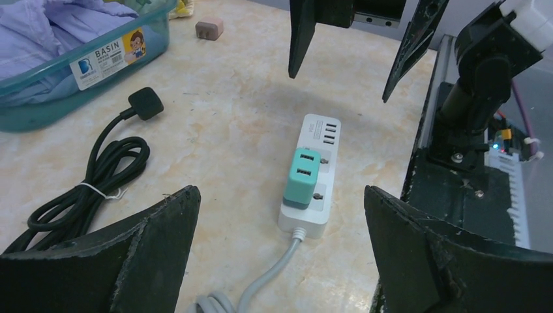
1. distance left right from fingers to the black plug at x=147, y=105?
left by 6.8 inches
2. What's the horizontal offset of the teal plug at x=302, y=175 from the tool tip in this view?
right by 0.7 inches
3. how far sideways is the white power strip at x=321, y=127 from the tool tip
right by 2.0 inches
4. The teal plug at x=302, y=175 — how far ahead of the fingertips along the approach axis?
2.6 inches
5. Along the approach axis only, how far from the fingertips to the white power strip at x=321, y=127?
7.0 inches
